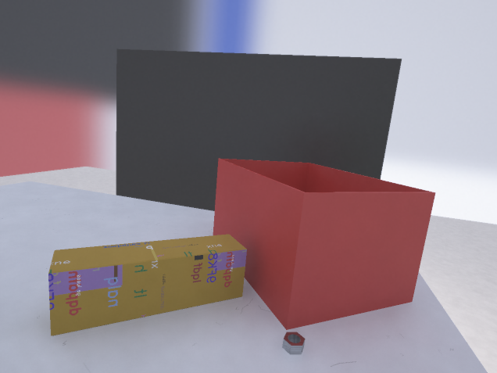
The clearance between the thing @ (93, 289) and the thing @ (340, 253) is 1.8 cm.
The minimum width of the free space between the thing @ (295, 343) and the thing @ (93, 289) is 7.3 cm.
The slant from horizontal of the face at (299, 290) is 90 degrees.
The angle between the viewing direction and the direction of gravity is 79 degrees.
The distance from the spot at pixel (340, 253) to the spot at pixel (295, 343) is 8.7 cm.
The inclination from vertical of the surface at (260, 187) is 0 degrees.
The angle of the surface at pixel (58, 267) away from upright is 89 degrees.
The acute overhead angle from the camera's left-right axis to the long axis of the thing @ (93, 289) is 28 degrees.
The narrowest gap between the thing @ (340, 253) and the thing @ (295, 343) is 1.4 cm.
